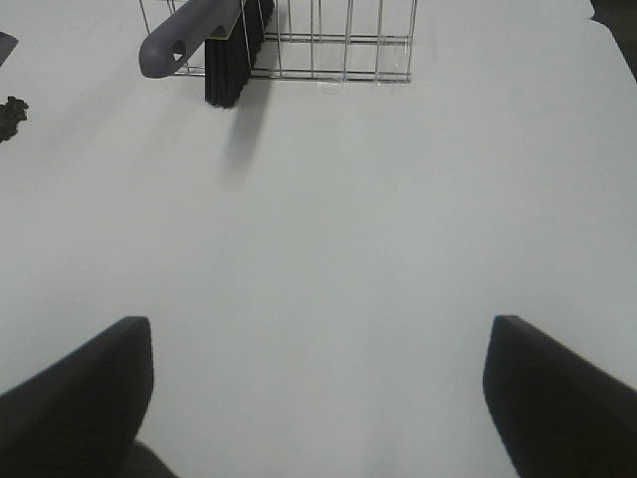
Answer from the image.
forward gap from the gripper tips along the approach axis to the brush handle at (171, 44) - 0.30 m
lateral move to align with the brush handle at (171, 44) - 0.11 m left
Aim at the brush handle at (171, 44) image vertical direction - up
